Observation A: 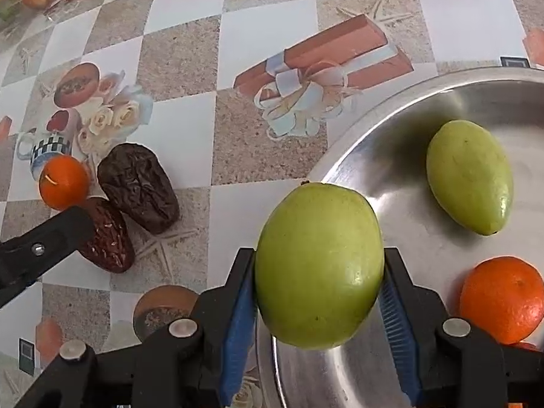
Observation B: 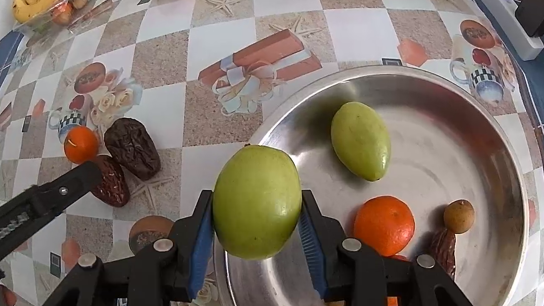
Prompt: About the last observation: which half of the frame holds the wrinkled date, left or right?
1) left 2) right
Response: 1) left

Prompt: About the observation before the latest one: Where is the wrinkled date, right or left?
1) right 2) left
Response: 2) left

